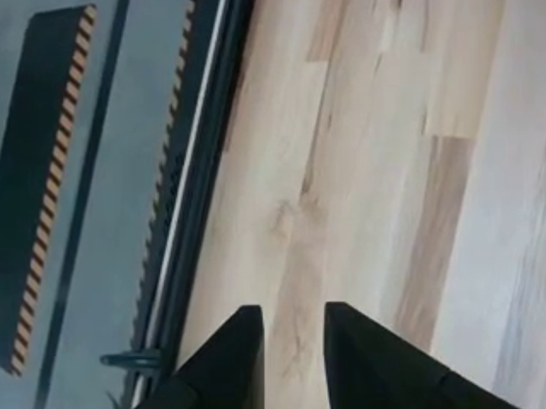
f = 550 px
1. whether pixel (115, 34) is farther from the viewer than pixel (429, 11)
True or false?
True
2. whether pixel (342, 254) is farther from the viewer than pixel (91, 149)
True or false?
False
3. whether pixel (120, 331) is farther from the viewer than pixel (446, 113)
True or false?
True
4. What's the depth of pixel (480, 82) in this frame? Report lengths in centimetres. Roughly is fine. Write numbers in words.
Forty centimetres
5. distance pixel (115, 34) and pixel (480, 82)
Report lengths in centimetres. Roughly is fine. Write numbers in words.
One hundred ninety-four centimetres
